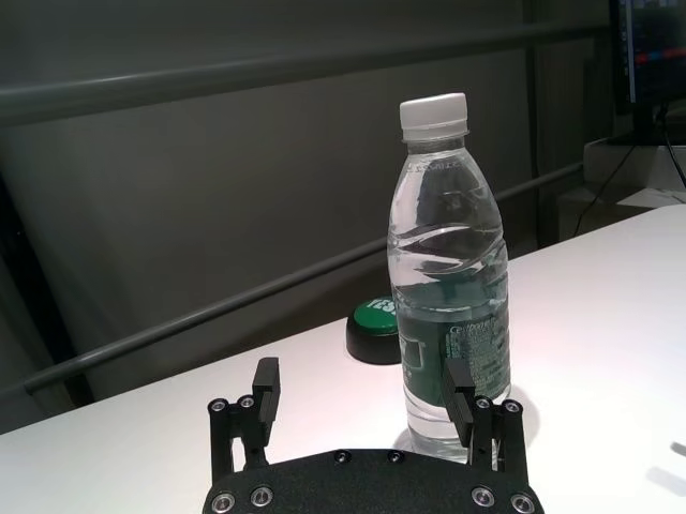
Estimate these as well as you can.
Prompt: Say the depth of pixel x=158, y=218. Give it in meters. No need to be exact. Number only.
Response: 0.81

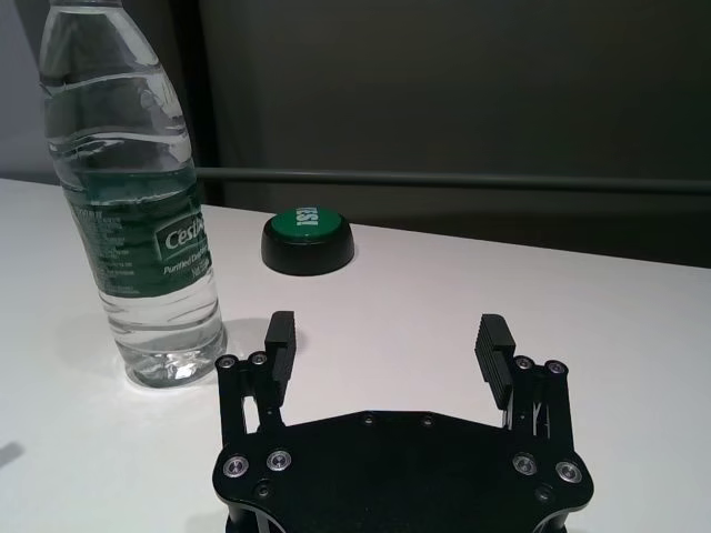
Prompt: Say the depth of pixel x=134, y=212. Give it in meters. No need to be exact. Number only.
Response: 0.21

